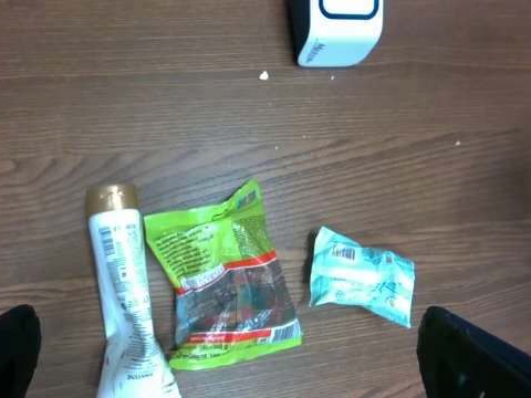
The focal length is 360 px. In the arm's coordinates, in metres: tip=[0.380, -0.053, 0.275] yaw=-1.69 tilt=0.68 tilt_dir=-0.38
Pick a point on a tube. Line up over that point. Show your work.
Tube: pixel (137, 375)
Spot straight below the gripper: (166, 284)
Offset right in the picture: about -0.024 m
Offset up in the picture: about -0.073 m
Picture right, in the arm's axes = (cos(yaw), sin(yaw)) = (cos(-1.69), sin(-1.69)) = (-0.119, -0.993)
Picture up, in the arm's axes = (-sin(yaw), cos(yaw)) = (0.993, -0.119)
Move = offset right * picture right + offset up * picture up = -0.024 * (-0.119, -0.993) + (-0.073) * (0.993, -0.119) = (-0.070, 0.033) m
Goal = tip + move = (0.380, -0.053) + (-0.070, 0.033) = (0.310, -0.020) m
Length of the move = sqrt((-0.070)^2 + 0.033^2) = 0.077 m
Already lined up (within 0.02 m)? 0.077 >= 0.02, so no
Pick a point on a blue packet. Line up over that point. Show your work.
Blue packet: pixel (361, 275)
Spot straight below the gripper: (166, 284)
Offset right in the picture: about 0.194 m
Offset up in the picture: about 0.010 m
Picture right, in the arm's axes = (cos(yaw), sin(yaw)) = (cos(-1.69), sin(-1.69)) = (-0.119, -0.993)
Picture up, in the arm's axes = (-sin(yaw), cos(yaw)) = (0.993, -0.119)
Move = offset right * picture right + offset up * picture up = 0.194 * (-0.119, -0.993) + 0.010 * (0.993, -0.119) = (-0.013, -0.194) m
Goal = tip + move = (0.380, -0.053) + (-0.013, -0.194) = (0.367, -0.247) m
Length of the move = sqrt((-0.013)^2 + (-0.194)^2) = 0.194 m
Already lined up (within 0.02 m)? 0.194 >= 0.02, so no
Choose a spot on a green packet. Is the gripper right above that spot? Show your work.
Green packet: pixel (238, 325)
Spot straight below the gripper: (166, 284)
Offset right in the picture: about 0.067 m
Offset up in the picture: about -0.036 m
Picture right, in the arm's axes = (cos(yaw), sin(yaw)) = (cos(-1.69), sin(-1.69)) = (-0.119, -0.993)
Picture up, in the arm's axes = (-sin(yaw), cos(yaw)) = (0.993, -0.119)
Move = offset right * picture right + offset up * picture up = 0.067 * (-0.119, -0.993) + (-0.036) * (0.993, -0.119) = (-0.044, -0.062) m
Goal = tip + move = (0.380, -0.053) + (-0.044, -0.062) = (0.336, -0.115) m
Length of the move = sqrt((-0.044)^2 + (-0.062)^2) = 0.076 m
Lined up (within 0.02 m)? 0.076 >= 0.02, so no
